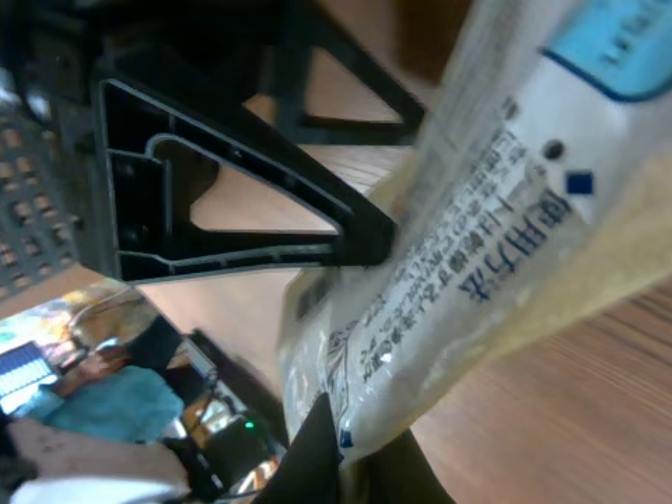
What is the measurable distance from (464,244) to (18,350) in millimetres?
2399

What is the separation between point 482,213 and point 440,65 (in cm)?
14.3

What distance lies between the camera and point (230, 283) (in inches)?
20.02

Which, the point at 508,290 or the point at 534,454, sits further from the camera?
the point at 534,454

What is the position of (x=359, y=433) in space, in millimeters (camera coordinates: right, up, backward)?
(4, -30, -74)

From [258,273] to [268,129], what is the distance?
1.088 ft

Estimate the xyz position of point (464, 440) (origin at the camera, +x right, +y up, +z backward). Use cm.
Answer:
(8.7, -12.7, -30.3)

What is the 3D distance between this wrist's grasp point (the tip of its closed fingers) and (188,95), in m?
0.08

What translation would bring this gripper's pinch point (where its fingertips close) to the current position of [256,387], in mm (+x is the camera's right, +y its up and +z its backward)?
(-104, -139, -492)

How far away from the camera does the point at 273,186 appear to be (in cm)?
11.8

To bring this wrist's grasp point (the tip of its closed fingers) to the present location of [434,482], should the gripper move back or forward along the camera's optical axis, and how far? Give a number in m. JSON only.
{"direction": "back", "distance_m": 0.035}

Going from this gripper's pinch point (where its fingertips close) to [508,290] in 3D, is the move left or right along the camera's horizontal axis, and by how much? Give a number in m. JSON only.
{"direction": "right", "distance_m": 0.030}

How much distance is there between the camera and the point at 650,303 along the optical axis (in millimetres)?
173

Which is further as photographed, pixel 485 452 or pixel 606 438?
pixel 485 452

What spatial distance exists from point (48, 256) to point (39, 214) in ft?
0.15

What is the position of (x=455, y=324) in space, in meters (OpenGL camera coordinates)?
(0.023, -0.014, -0.087)

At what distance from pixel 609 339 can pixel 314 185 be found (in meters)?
0.16

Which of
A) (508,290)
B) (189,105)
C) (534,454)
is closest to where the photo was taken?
(508,290)

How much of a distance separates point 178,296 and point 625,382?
0.61 meters

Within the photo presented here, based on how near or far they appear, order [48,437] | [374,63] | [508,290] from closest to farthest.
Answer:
[508,290], [374,63], [48,437]

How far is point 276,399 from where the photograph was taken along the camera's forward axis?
0.55 meters

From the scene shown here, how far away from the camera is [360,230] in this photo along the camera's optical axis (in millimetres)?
123

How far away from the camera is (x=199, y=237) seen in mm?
143

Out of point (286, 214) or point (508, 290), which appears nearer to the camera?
point (508, 290)

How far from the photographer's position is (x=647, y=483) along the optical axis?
0.680ft

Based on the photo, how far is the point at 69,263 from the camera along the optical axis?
0.49 meters

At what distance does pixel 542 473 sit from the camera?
0.849 feet
